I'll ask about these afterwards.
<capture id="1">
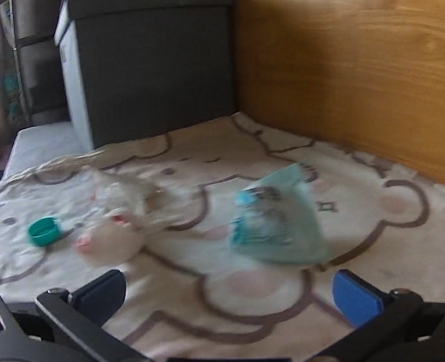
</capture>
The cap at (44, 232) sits 39 cm from the camera.
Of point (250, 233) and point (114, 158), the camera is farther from point (114, 158).
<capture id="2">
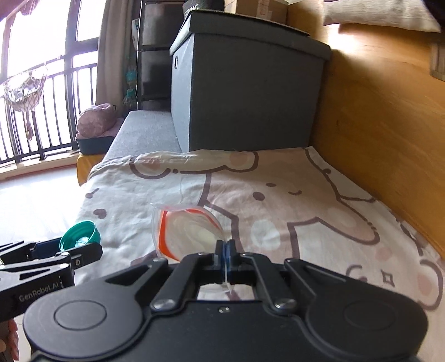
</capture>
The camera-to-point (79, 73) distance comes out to 122 cm.
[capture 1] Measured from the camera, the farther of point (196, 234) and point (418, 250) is point (196, 234).
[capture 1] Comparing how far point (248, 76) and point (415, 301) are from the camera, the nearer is point (415, 301).
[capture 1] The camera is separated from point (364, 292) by 10 cm.
